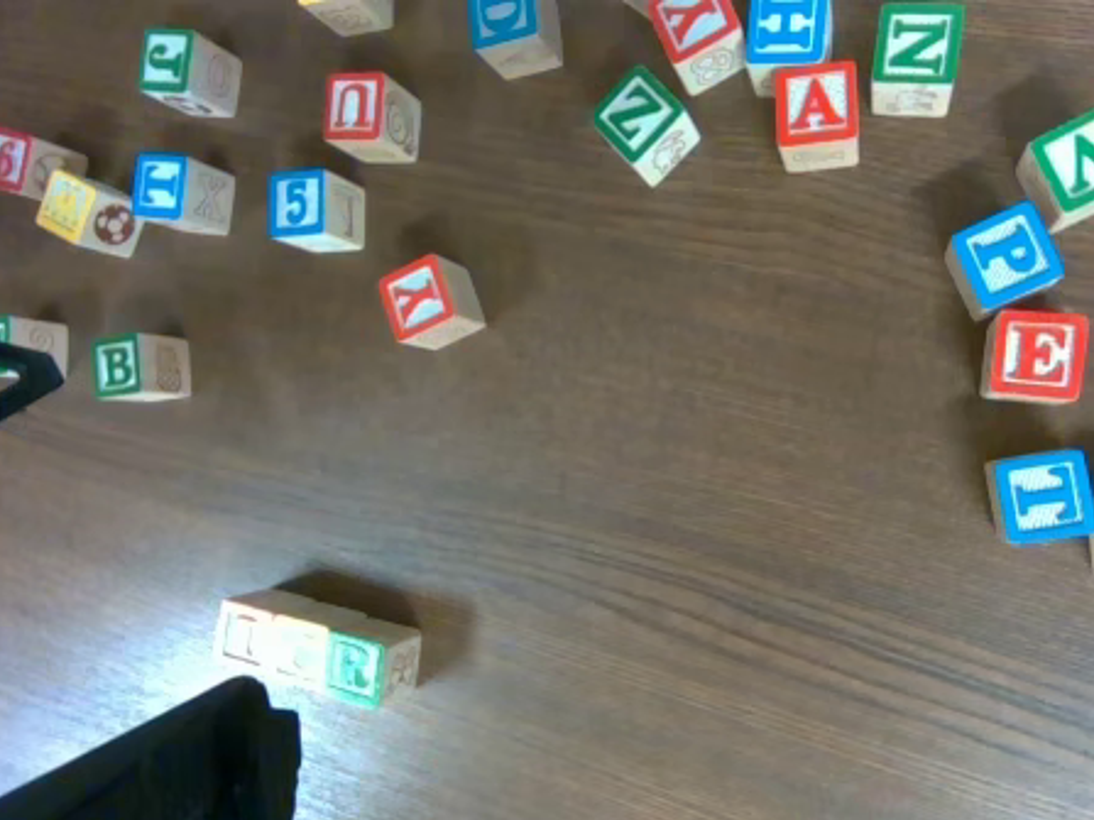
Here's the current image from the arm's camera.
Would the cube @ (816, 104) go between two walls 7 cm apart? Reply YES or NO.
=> YES
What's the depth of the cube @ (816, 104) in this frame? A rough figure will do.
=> 30 cm
